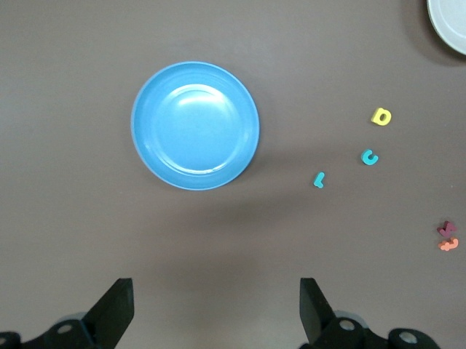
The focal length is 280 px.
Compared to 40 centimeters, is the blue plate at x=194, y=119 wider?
no

